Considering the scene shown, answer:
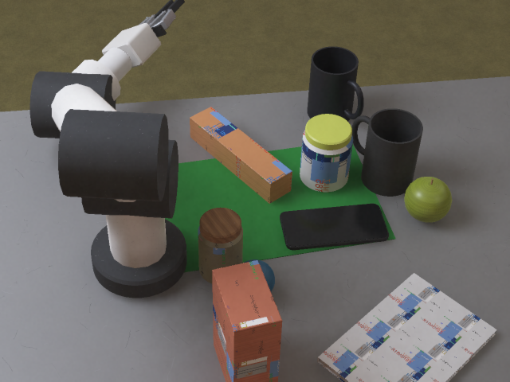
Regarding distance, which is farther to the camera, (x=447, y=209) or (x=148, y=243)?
(x=447, y=209)

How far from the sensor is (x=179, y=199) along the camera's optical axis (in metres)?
1.401

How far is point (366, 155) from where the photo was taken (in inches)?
54.90

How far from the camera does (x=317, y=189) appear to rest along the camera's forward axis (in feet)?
4.627

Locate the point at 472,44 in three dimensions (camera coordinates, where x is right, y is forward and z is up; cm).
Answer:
(72.0, 299.2, 48.6)

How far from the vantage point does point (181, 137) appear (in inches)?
59.31

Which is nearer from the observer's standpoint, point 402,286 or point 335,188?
point 402,286

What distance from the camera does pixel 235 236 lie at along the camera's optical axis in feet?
4.003

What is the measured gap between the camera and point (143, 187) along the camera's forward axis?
3.362ft

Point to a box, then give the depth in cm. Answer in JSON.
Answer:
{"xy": [245, 324], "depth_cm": 104.3}

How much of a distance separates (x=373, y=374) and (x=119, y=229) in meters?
0.384

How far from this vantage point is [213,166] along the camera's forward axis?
4.775 feet

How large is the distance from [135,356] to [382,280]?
36.5 centimetres

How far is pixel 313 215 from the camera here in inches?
54.01

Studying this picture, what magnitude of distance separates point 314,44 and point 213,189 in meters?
1.642

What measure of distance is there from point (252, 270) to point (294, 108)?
528 millimetres

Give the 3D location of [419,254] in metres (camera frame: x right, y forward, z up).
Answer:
(0.242, 1.334, -0.093)

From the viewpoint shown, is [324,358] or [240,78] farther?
[240,78]
